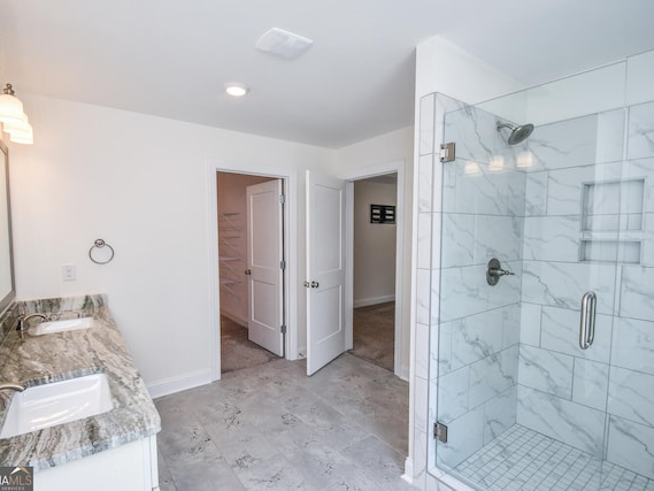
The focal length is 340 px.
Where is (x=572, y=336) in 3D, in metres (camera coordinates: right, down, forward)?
(1.53, 0.57, 2.12)

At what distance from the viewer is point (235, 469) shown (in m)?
1.98

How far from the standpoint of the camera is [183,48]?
1.72m

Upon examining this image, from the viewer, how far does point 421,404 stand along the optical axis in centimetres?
181

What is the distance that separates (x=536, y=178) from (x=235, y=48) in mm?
1988

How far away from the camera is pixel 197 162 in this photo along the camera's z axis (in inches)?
117

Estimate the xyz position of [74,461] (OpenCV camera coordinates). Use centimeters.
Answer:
(-69, 59, 92)

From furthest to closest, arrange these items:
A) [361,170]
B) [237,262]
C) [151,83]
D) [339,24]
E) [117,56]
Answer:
[237,262] → [361,170] → [151,83] → [117,56] → [339,24]

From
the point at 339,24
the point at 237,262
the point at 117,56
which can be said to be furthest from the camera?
the point at 237,262

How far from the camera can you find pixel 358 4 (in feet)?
4.54

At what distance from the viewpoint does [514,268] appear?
226 cm

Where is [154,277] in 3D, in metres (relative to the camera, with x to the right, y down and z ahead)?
(-1.42, 0.26, 2.80)

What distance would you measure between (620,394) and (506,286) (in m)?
0.81

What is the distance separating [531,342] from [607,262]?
2.28 ft

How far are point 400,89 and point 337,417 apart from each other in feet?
7.71

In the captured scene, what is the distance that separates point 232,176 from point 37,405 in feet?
13.0

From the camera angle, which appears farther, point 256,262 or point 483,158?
point 256,262

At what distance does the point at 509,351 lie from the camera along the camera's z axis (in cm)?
229

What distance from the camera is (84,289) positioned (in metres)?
2.51

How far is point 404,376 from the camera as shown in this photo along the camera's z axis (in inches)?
126

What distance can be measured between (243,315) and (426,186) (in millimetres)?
3800

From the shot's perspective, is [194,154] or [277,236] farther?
[277,236]

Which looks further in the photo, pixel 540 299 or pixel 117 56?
pixel 540 299
